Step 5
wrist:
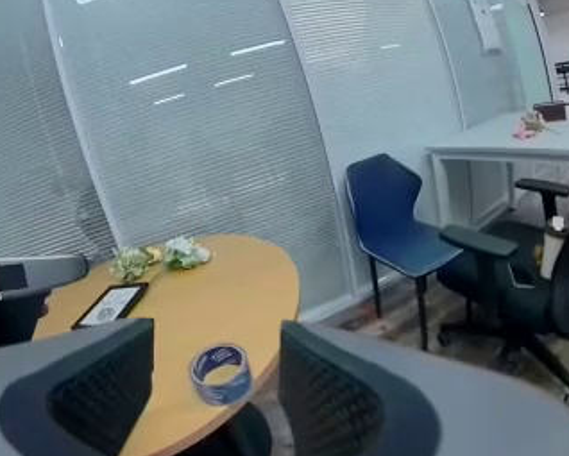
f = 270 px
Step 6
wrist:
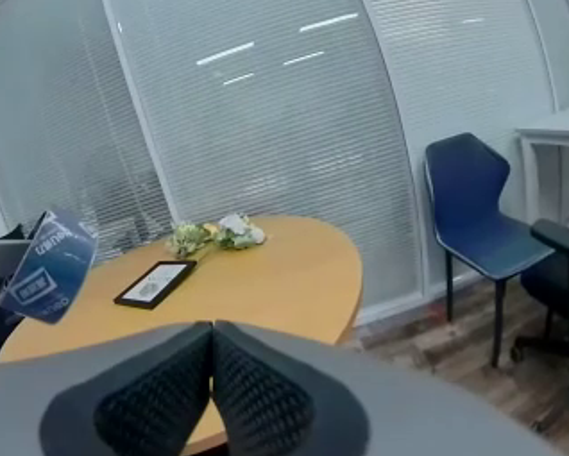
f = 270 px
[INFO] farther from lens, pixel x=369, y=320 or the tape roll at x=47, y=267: pixel x=369, y=320
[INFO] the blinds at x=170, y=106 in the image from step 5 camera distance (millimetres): 1025
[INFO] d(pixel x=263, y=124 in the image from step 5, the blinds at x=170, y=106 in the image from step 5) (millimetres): 437
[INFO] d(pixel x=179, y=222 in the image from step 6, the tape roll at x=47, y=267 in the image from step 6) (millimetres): 1075
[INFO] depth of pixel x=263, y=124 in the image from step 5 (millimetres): 1195
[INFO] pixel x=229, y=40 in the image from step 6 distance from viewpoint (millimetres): 948
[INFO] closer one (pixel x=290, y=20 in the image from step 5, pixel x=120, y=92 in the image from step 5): pixel x=120, y=92 in the image from step 5
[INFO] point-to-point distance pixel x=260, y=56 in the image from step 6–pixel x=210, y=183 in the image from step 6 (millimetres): 589
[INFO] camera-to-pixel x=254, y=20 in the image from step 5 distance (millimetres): 1054
